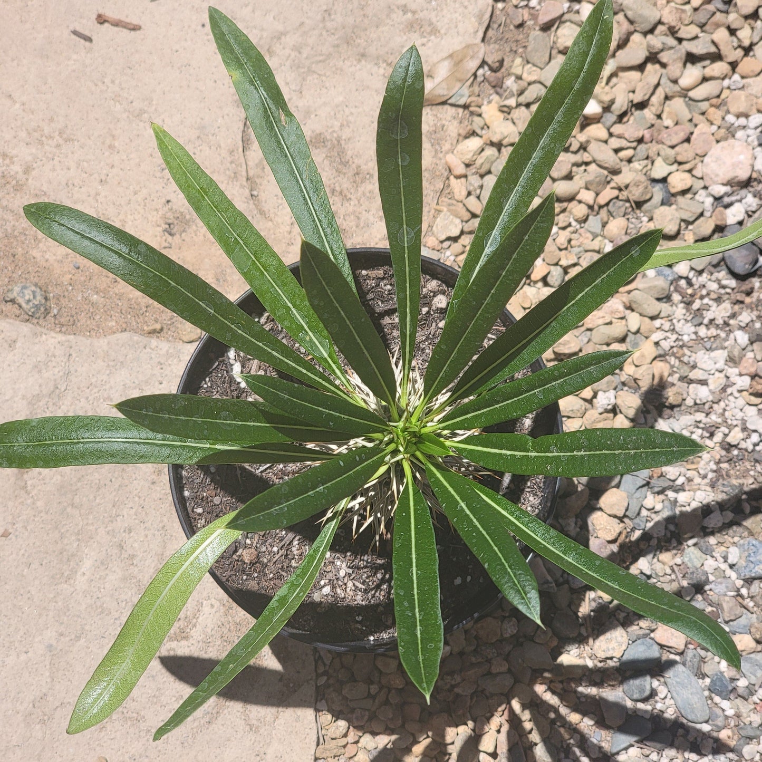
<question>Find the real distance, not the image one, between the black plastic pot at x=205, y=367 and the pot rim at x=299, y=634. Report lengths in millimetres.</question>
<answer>193 mm</answer>
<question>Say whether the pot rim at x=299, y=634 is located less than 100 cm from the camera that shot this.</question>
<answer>yes</answer>
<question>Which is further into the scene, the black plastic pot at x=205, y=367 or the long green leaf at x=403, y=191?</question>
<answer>the black plastic pot</answer>
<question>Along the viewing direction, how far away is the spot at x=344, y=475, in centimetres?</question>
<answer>51.8 cm</answer>
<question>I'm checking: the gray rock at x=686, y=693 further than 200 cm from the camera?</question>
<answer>no</answer>
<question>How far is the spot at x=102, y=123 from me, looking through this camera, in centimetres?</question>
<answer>82.1 cm</answer>
